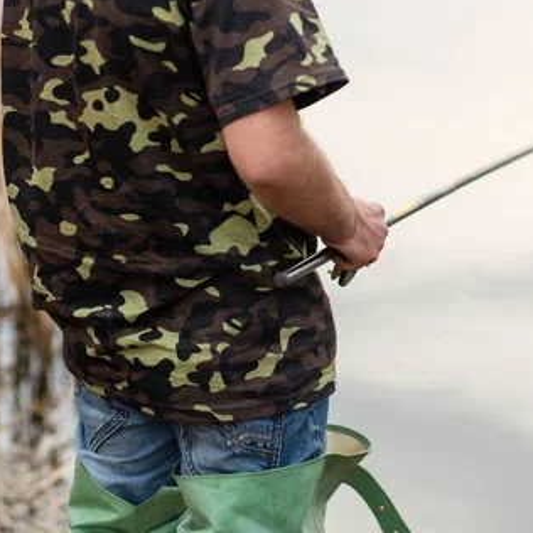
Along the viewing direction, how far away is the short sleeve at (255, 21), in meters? 3.089 meters.
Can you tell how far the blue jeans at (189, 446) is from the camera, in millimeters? 3430 millimeters.
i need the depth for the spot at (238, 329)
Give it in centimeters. 331.4 centimeters.
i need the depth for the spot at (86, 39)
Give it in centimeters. 322.7 centimeters.
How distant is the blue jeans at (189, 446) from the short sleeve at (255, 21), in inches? 27.8 inches.
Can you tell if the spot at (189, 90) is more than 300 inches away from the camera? No.
